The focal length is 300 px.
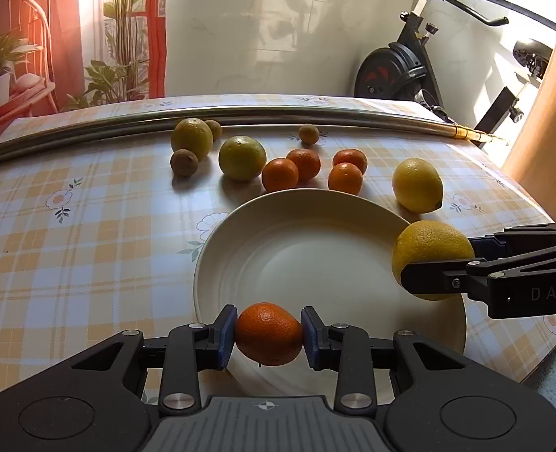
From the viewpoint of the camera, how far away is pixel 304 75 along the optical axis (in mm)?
1455

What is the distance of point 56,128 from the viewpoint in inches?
11.77

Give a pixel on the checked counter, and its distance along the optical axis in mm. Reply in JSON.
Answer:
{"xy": [71, 231], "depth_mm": 221}

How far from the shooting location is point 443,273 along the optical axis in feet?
0.489

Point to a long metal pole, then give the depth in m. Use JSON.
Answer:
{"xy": [272, 113], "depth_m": 0.389}

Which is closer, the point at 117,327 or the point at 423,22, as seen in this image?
the point at 117,327

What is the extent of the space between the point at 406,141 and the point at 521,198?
0.785ft

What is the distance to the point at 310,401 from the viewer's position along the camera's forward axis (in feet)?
0.193

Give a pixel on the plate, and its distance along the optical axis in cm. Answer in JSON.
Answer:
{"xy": [229, 250], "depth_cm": 21.4}

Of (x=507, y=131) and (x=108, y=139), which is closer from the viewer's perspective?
(x=108, y=139)

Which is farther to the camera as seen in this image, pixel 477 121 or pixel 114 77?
pixel 477 121

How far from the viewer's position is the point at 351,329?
3.94 inches

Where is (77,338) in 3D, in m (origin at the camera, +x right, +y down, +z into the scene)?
(-0.134, 0.073, 0.158)

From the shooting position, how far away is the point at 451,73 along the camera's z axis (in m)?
1.112

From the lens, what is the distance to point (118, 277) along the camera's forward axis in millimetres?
199

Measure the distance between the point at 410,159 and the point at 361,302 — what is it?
17.1cm

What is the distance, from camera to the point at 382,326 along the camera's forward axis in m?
0.199

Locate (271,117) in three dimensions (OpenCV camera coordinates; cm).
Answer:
(-0.8, -14.7, 39.0)

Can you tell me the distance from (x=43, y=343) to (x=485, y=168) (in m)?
0.647

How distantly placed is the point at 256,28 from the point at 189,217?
1.329 meters
